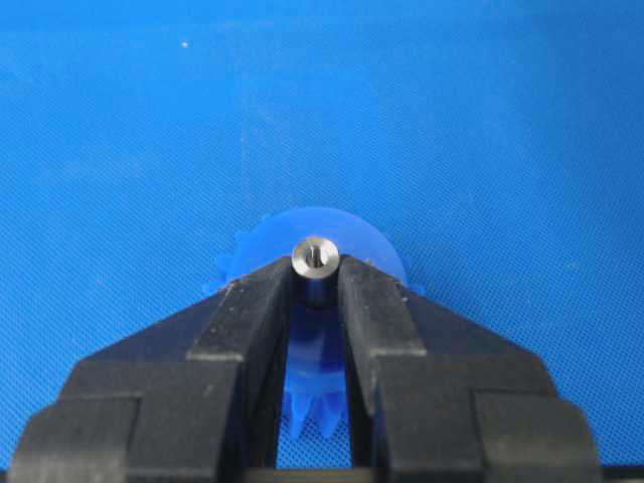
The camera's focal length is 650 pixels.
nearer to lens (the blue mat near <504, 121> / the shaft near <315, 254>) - the shaft
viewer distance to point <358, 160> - 22.1 centimetres
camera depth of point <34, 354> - 19.4 centimetres
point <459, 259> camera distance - 20.7 centimetres
